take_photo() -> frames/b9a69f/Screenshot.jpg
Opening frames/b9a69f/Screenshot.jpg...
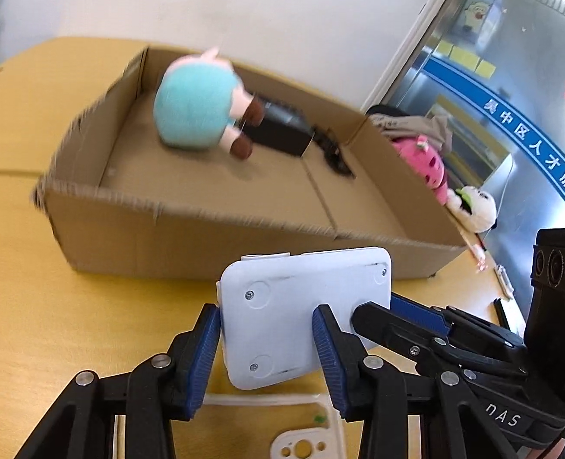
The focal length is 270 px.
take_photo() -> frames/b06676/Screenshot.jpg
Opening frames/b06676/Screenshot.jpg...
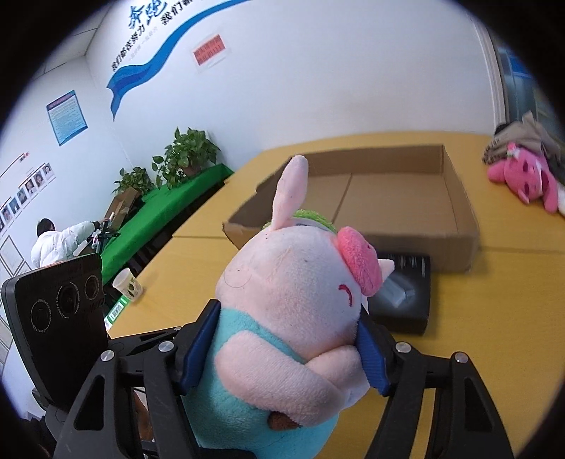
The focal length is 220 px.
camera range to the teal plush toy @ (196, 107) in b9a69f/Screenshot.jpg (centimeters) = 23.0
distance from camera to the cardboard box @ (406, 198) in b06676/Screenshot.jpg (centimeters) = 41.3
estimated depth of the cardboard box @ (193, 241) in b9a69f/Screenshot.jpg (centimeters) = 13.8
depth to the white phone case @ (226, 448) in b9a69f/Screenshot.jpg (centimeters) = 11.5
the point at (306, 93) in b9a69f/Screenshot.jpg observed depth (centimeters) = 43.4
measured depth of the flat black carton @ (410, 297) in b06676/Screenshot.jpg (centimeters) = 21.1
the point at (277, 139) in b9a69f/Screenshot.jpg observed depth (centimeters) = 36.4
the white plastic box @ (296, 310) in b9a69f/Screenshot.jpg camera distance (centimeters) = 12.0
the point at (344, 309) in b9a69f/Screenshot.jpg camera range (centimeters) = 13.1
